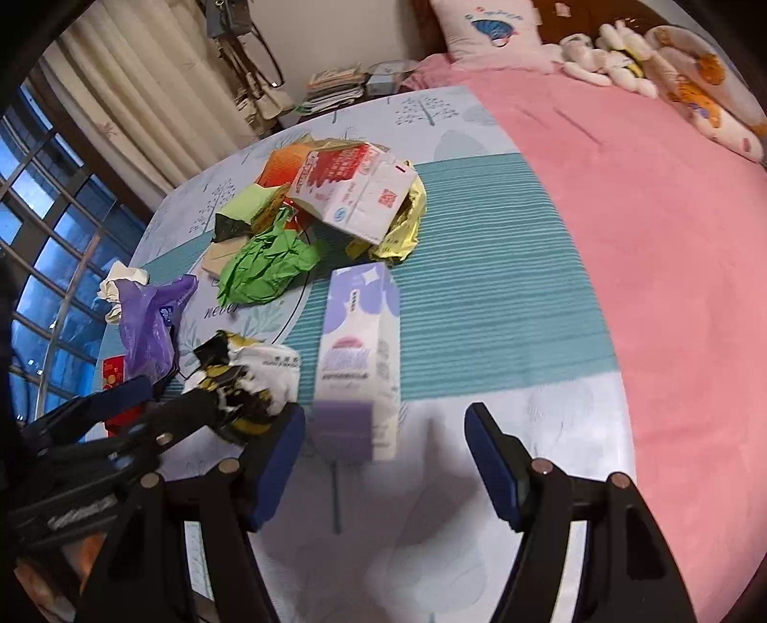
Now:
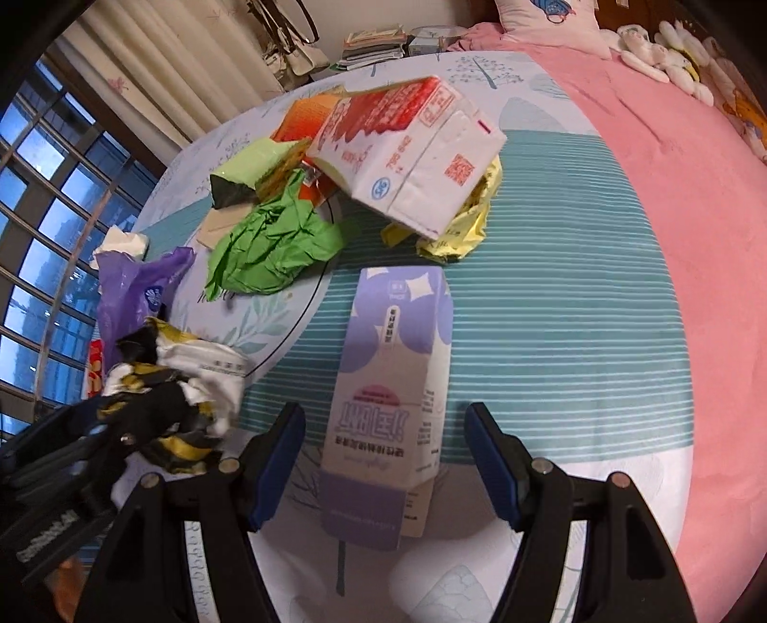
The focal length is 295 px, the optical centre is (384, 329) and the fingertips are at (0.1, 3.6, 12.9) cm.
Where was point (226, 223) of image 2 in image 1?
[227, 252]
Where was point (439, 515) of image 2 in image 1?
[406, 442]
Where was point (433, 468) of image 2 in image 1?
[395, 401]
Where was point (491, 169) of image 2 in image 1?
[414, 194]
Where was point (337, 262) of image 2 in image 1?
[316, 272]
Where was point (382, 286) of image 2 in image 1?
[346, 280]
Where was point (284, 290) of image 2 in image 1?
[277, 299]
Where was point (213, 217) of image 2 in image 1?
[214, 249]
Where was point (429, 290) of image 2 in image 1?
[377, 276]
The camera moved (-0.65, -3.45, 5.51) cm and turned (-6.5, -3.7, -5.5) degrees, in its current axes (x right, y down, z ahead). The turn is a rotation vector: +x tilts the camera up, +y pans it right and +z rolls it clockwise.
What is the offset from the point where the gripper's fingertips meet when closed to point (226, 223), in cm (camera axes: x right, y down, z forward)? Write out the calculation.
Same point in image 1: (227, 252)
Lens distortion: significant, but it mostly cancels in the depth
With the camera's turn undone = (227, 252) rotated by (6.5, 3.7, 5.5) degrees = (255, 204)
Shift in x = 255 - 226 = 29 px
Pixels from centre = 255 - 384 = -129 px
Depth = (focal length * move right - pixels from centre * move ahead) / shift = (295 * (-0.65) - (-129) * 5.51) / 29 = (-191.75 - (-710.79)) / 29 = 519.04 / 29 = 17.9 cm
Right of the camera ≈ -11.3 cm
Down from the camera ≈ -7.6 cm
From the fingertips = (right, down, depth) - fingertips = (-11.3, -7.6, 17.9) - (0.1, 3.6, 12.9) = (-11.4, -11.2, 5.0) cm
Is that point where the fingertips would close? no
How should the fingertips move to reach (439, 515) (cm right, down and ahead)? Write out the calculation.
Same point in image 1: (406, 442)
Lens distortion: too large to triangulate
Depth by eye ≈ 11.0 cm
Right of the camera ≈ 2.4 cm
Down from the camera ≈ 8.2 cm
From the fingertips = (right, down, depth) - fingertips = (2.4, 8.2, 11.0) - (0.1, 3.6, 12.9) = (2.3, 4.6, -1.9) cm
Is that point where the fingertips would close? no
